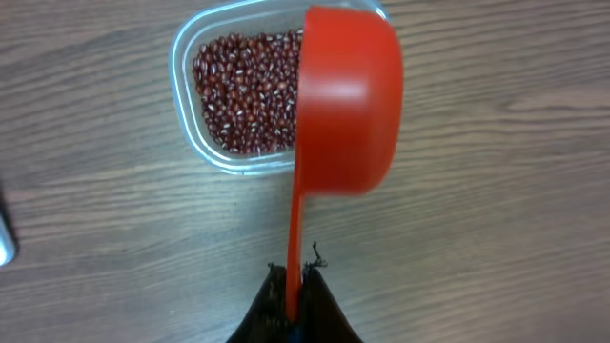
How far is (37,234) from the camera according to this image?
0.274m

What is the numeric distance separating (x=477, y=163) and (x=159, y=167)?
1.005ft

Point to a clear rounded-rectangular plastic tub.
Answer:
(178, 105)

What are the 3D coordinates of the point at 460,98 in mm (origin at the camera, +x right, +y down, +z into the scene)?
(156, -70, 302)

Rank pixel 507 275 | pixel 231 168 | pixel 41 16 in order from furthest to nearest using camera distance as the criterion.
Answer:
pixel 507 275
pixel 41 16
pixel 231 168

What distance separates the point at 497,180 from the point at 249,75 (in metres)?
0.264

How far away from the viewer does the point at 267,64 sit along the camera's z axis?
240mm

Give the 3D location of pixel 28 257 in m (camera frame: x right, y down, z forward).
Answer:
(-0.246, 0.078, 0.274)

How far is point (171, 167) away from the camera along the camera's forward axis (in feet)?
0.921

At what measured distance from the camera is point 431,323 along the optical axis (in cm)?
31.8

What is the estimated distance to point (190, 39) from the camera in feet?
0.677

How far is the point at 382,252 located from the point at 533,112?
0.684 ft

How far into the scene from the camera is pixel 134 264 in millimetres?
284

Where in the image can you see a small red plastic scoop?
(348, 105)

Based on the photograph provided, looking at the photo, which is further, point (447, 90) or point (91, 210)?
point (447, 90)

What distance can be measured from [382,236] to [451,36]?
205 millimetres

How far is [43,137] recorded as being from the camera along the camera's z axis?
268 mm

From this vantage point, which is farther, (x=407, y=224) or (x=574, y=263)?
(x=574, y=263)

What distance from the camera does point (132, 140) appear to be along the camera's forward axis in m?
0.276
